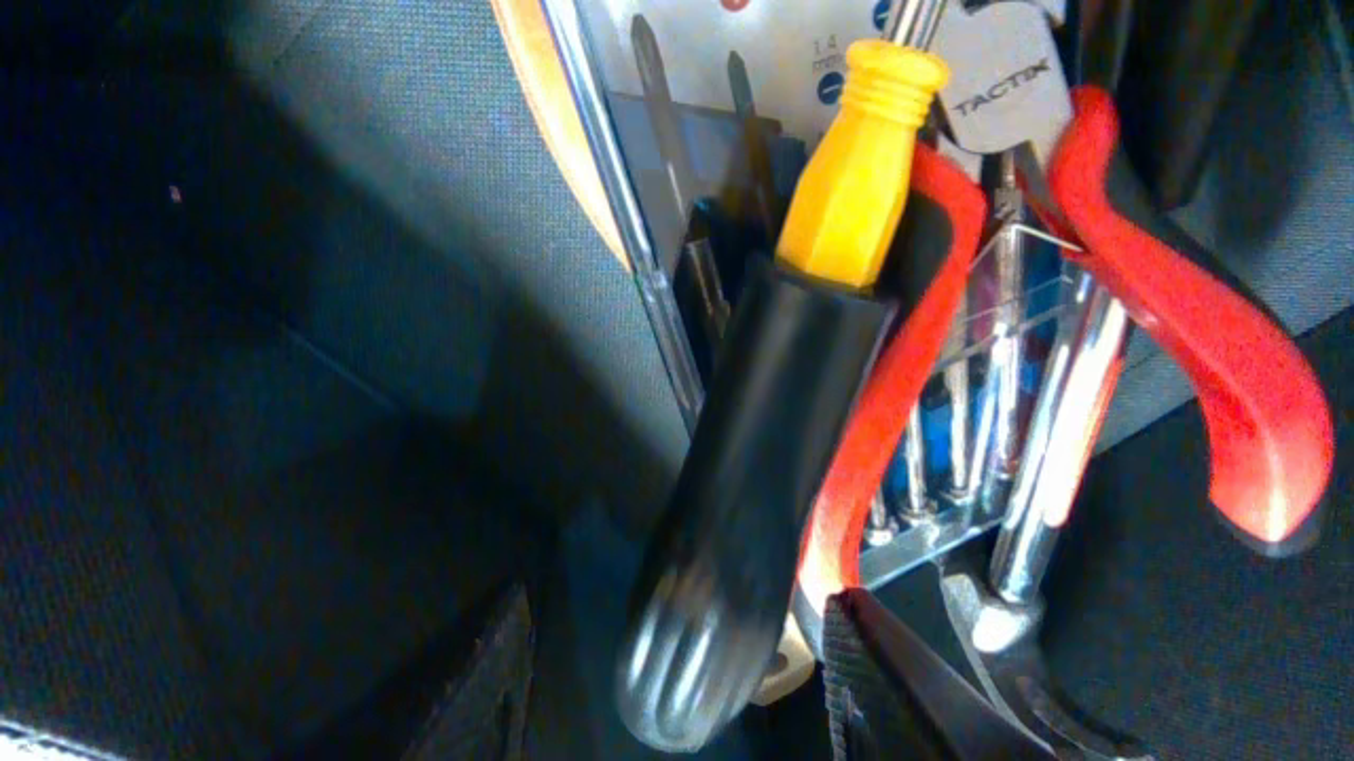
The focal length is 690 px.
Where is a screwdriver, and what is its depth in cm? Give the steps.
Pixel: (811, 316)
Edge pixels: (719, 347), (855, 394)
Apparent size = sqrt((855 - 719)**2 + (394 - 347)**2) = 144 px
Real size ~ 1.6 cm
Distance = focal length * real size / apparent size = 690 * 1.6 / 144 = 7.7 cm
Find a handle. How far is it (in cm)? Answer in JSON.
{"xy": [1219, 335], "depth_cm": 8.3}
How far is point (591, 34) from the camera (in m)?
0.078
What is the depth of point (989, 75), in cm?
7.8
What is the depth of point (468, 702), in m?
0.070
